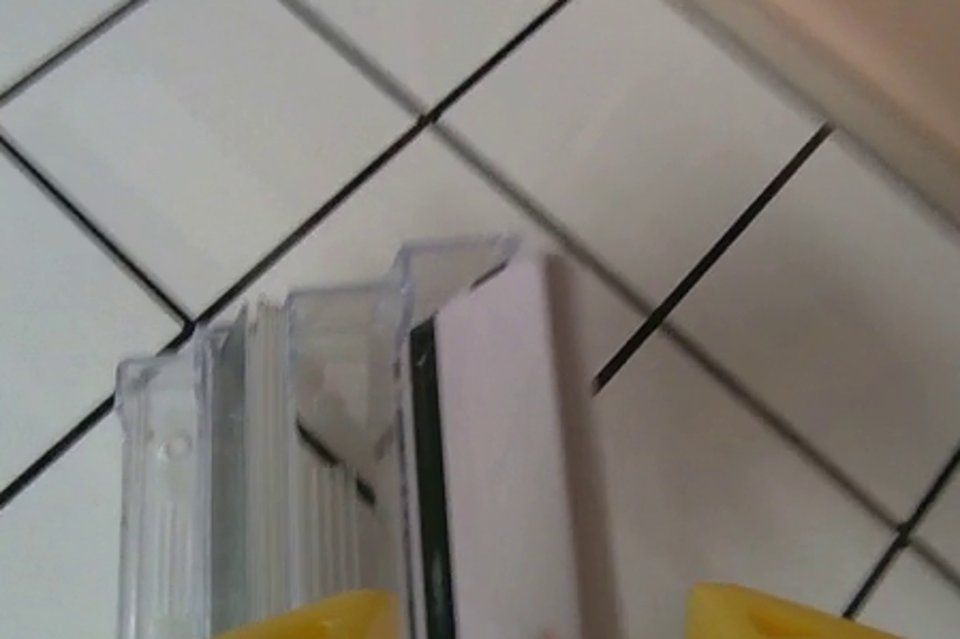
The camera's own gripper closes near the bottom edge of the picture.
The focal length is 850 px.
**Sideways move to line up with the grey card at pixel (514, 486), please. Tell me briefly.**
For the grey card at pixel (514, 486): 0.4 centimeters left.

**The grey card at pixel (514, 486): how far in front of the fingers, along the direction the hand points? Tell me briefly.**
The grey card at pixel (514, 486) is 4.5 centimeters ahead.

